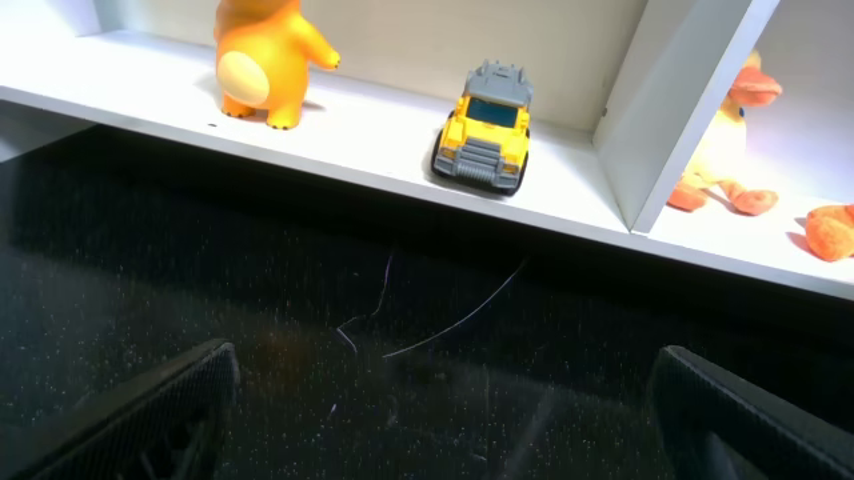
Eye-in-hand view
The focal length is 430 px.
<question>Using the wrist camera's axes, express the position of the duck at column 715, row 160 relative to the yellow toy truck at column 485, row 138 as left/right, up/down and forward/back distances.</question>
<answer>Right 7.5 inches / down 0.1 inches / forward 2.4 inches.</answer>
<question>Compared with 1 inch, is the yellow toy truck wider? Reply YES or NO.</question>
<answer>YES.</answer>
